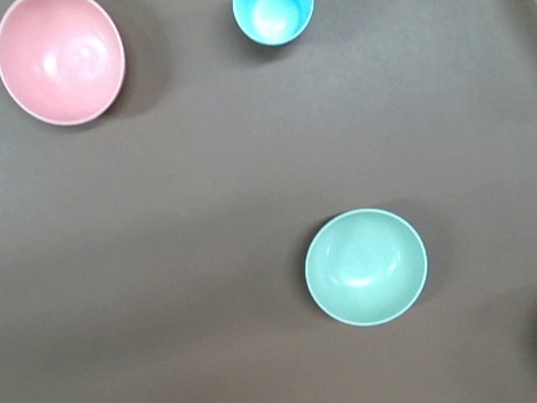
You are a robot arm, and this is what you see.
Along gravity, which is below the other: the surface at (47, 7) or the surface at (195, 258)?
The one that's lower is the surface at (195, 258).
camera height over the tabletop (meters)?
The lens's height over the tabletop is 0.612 meters.
